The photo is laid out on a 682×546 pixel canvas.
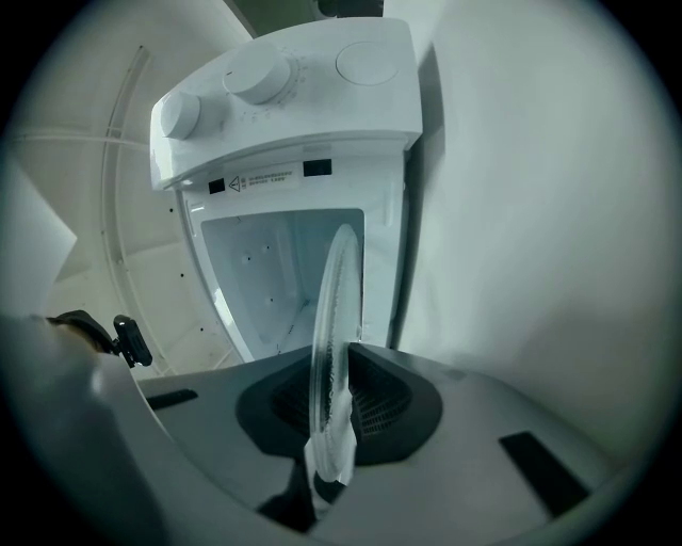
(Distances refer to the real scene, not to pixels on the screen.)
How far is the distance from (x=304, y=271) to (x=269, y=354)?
234 millimetres

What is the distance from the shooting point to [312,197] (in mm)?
116

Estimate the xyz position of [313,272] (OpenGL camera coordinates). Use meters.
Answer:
(-0.082, -0.008, -0.443)

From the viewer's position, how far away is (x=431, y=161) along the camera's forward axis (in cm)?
9.4

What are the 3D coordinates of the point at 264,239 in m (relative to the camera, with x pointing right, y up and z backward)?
(-0.159, 0.061, -0.306)

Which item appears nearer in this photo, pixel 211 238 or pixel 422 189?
pixel 422 189

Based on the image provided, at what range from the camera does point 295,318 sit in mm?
411

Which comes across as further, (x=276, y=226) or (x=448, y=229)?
(x=276, y=226)

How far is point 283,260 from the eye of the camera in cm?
38.6

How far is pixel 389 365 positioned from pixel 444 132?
0.442 ft

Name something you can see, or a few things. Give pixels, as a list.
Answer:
- plate (336,321)

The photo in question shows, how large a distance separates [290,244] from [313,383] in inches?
14.21

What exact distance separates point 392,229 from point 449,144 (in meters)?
0.069

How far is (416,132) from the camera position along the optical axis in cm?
6.7

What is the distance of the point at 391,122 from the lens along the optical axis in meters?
0.066

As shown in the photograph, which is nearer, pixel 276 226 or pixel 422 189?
pixel 422 189

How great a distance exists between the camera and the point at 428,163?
97 millimetres

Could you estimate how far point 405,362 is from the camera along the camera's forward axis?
0.253 ft
